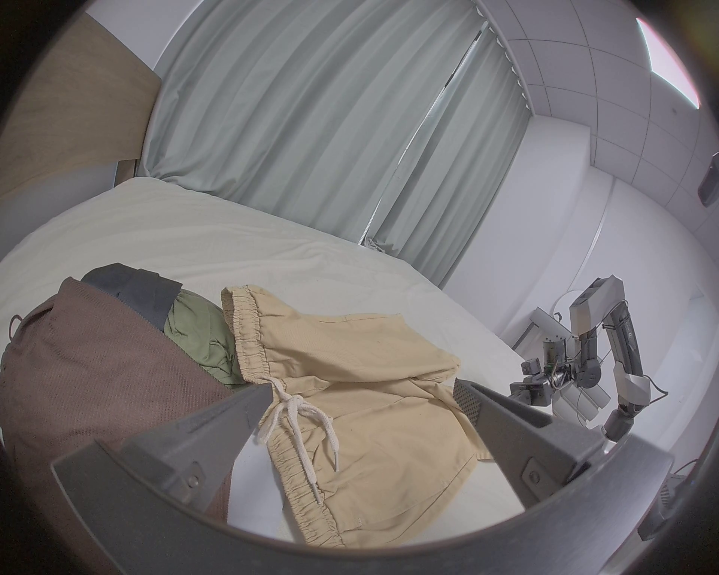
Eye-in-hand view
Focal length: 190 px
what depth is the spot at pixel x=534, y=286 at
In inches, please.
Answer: 66.3 inches.
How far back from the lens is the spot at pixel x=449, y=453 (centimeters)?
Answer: 22.0 centimeters.
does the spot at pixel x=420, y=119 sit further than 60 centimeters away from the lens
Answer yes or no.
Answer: Yes.
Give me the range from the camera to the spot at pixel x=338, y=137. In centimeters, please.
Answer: 92.0 centimeters.
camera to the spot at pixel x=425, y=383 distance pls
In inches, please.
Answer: 11.9 inches.
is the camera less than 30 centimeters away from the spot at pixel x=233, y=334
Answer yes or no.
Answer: Yes.
